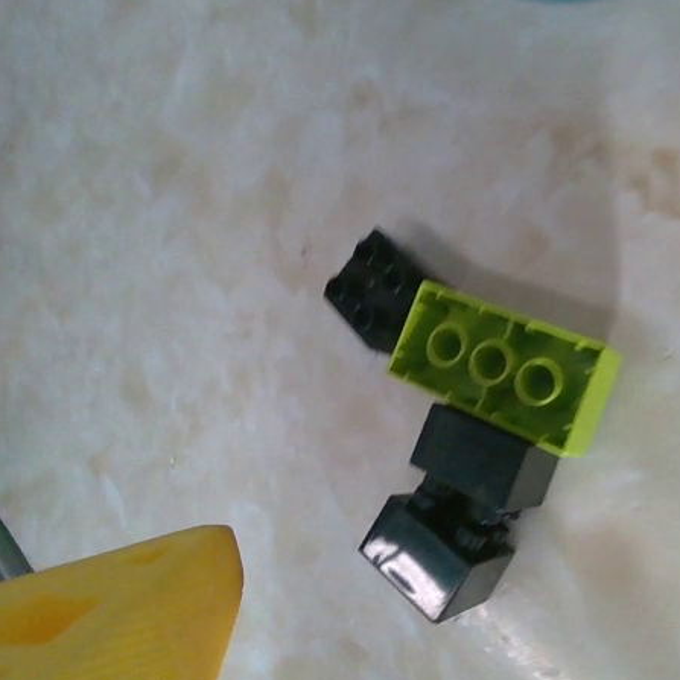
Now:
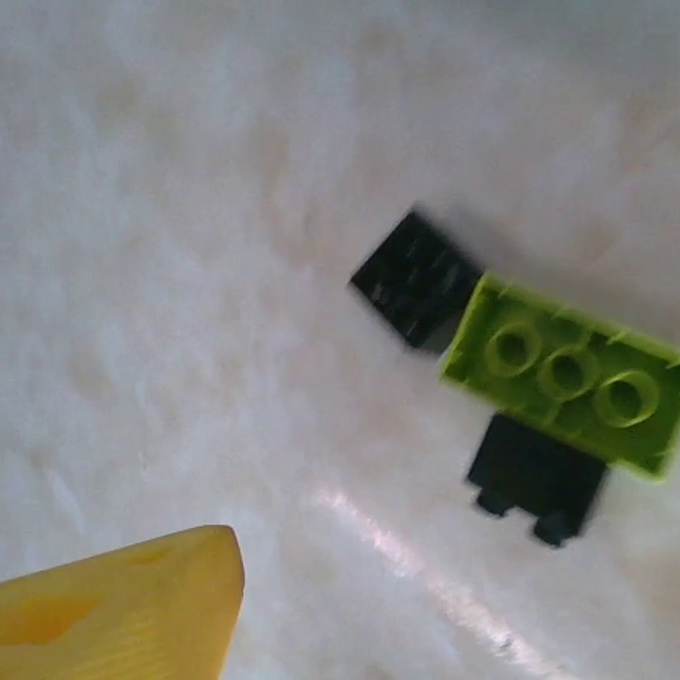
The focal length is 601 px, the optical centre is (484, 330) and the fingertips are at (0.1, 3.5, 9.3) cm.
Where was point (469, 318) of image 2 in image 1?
[410, 319]
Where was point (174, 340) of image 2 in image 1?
[199, 358]
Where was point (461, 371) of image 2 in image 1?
[404, 367]
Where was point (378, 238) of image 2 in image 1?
[347, 257]
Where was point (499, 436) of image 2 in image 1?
[438, 422]
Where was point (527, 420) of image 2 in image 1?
[462, 406]
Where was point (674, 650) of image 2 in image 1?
[605, 621]
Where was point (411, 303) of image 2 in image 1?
[368, 310]
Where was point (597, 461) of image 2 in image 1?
[520, 440]
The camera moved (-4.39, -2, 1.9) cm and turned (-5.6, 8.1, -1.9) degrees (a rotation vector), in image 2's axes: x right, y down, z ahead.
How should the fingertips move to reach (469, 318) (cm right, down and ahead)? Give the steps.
Match in image 1: (410, 319)
Lens distortion: small
Without the rotation = (410, 319) rotated by (5.6, -8.1, 1.9) degrees = (322, 255)
Shift in x = 322 − 469 = -147 px
Pixels from centre = 322 − 484 = -162 px
Depth = (focal length × move right − pixels from centre × move ahead) / shift = (601 × (-4.39) − (-162) × 1.9) / (-147) = (-2638.39 − (-307.8)) / (-147) = -2330.59 / (-147) = 15.9 cm
Right of the camera = (x − centre x) × depth / focal length = (469 − 484) × 15.9 / 601 = -0.4 cm
Down from the camera = (y − centre y) × depth / focal length = (318 − 330) × 15.9 / 601 = -0.3 cm
From the fingertips = (right, down, depth) − fingertips = (-0.4, -0.3, 15.9) − (0.1, 3.5, 9.3) = (-0.5, -3.8, 6.6) cm
Would the fingertips close on that exact spot? no
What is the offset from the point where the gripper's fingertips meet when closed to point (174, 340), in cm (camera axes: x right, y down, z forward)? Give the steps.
Match in image 1: (199, 358)
Lens distortion: small
Without the rotation = (199, 358) rotated by (5.6, -8.1, 1.9) degrees = (86, 287)
Shift in x = 86 − 174 = -88 px
Pixels from centre = 86 − 484 = -398 px
Depth = (focal length × move right − pixels from centre × move ahead) / shift = (601 × (-4.39) − (-398) × 1.9) / (-88) = (-2638.39 − (-756.2)) / (-88) = -1882.19 / (-88) = 21.4 cm
Right of the camera = (x − centre x) × depth / focal length = (174 − 484) × 21.4 / 601 = -11.0 cm
Down from the camera = (y − centre y) × depth / focal length = (340 − 330) × 21.4 / 601 = 0.4 cm
From the fingertips = (right, down, depth) − fingertips = (-11.0, 0.4, 21.4) − (0.1, 3.5, 9.3) = (-11.1, -3.1, 12.1) cm
Would the fingertips close on that exact spot? no
